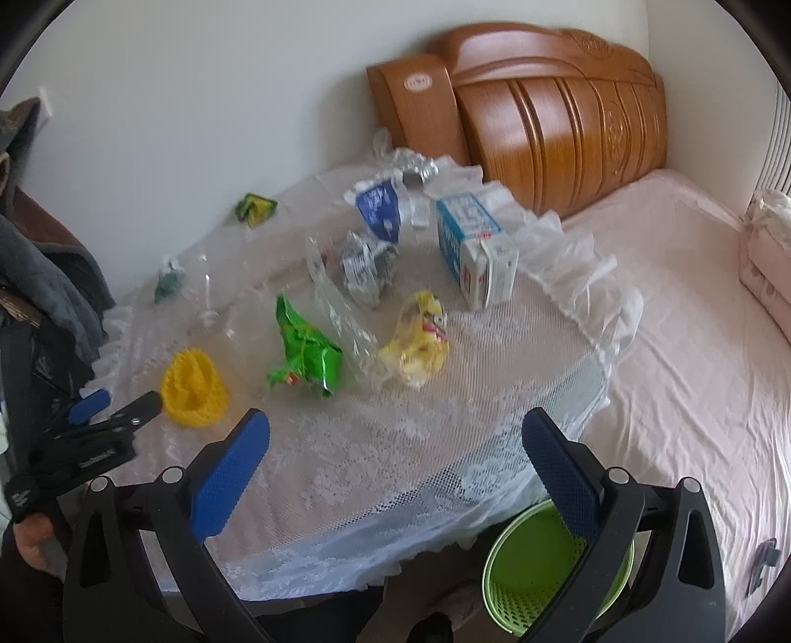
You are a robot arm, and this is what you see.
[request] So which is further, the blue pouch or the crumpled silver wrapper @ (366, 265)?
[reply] In terms of distance to the camera, between the blue pouch and the crumpled silver wrapper @ (366, 265) the larger belongs to the blue pouch.
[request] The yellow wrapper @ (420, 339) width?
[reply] Side to side, the width of the yellow wrapper @ (420, 339) is about 1.9 inches.
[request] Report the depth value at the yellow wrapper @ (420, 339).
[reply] The yellow wrapper @ (420, 339) sits 8.9 inches from the camera.
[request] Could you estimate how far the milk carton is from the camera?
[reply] Looking through the camera, the milk carton is about 9.3 inches away.
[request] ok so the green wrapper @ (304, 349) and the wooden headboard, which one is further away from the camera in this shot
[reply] Looking at the green wrapper @ (304, 349) and the wooden headboard, the one further back is the wooden headboard.
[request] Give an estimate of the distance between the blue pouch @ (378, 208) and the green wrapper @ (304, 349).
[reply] The estimated distance from the green wrapper @ (304, 349) to the blue pouch is 7.5 inches.
